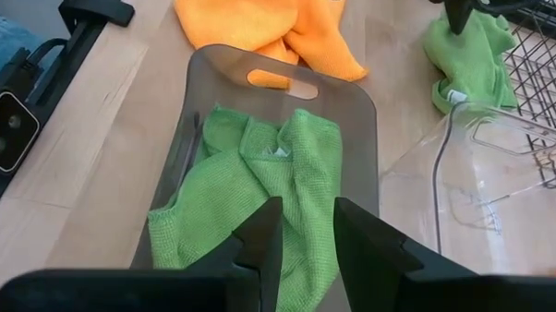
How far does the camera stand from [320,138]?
0.209 meters

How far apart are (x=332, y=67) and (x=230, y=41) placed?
0.107m

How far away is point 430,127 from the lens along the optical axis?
34.9 cm

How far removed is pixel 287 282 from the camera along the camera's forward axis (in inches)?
7.34

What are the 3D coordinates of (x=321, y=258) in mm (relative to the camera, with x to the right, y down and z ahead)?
(26, 61, 179)

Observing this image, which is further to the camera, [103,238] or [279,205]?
[103,238]

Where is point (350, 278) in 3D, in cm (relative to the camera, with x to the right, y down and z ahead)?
(2.1, 3.6, 8.6)

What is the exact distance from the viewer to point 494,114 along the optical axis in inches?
8.84

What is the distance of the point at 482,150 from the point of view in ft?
1.176

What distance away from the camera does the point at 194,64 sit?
0.223 metres

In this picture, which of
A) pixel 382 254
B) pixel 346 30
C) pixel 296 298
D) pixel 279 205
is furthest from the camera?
pixel 346 30

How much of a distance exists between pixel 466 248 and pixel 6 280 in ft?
1.221

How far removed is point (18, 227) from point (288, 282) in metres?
0.184

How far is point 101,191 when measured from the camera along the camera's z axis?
225 mm

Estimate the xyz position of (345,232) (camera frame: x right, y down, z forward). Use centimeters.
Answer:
(2.0, 2.3, 8.8)

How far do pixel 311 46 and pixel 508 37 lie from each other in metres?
0.271

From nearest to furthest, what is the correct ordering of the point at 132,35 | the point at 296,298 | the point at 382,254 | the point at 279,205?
the point at 382,254, the point at 279,205, the point at 296,298, the point at 132,35

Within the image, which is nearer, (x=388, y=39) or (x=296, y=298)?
(x=296, y=298)

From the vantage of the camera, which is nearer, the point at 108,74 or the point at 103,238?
the point at 103,238

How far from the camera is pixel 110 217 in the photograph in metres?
0.219

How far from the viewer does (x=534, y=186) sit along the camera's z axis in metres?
0.356

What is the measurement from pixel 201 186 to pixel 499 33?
16.30 inches

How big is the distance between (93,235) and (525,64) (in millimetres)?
616
